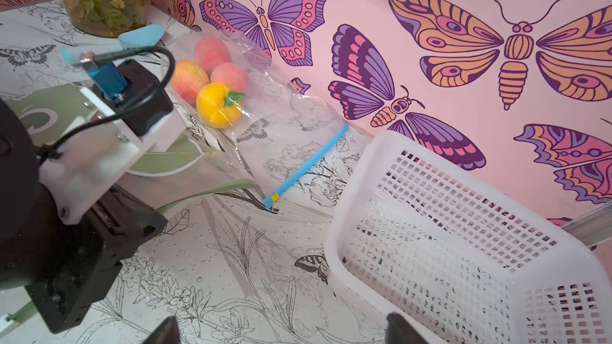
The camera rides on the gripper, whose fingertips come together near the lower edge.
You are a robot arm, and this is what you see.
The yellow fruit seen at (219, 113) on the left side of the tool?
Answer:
Yep.
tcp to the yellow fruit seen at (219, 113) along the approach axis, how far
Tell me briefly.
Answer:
37.0 centimeters ahead.
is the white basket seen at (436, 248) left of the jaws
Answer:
Nope.
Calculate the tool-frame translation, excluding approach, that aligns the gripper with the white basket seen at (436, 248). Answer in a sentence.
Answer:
It's 25.3 centimeters to the right and 20.7 centimeters down.
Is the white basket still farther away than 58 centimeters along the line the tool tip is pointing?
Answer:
Nope.
